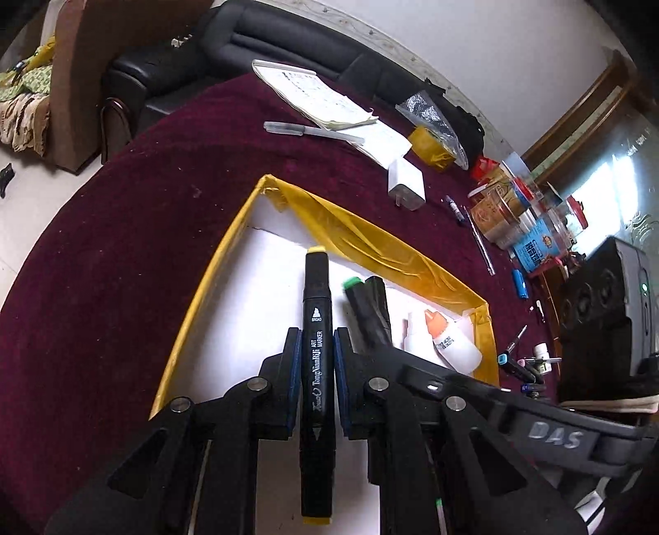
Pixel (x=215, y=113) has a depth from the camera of 21 centimeters.
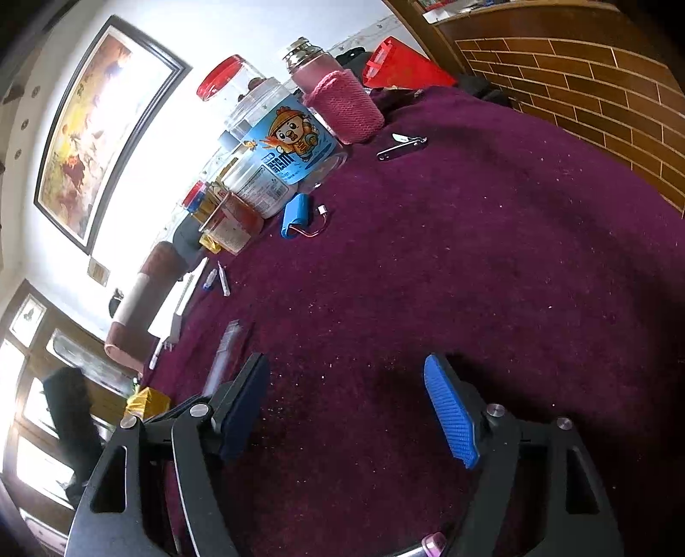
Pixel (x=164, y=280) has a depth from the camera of 151 centimeters.
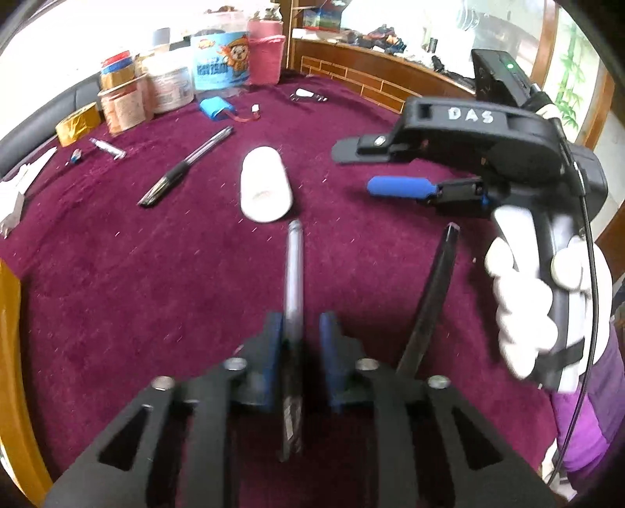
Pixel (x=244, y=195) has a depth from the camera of 16 centimeters.
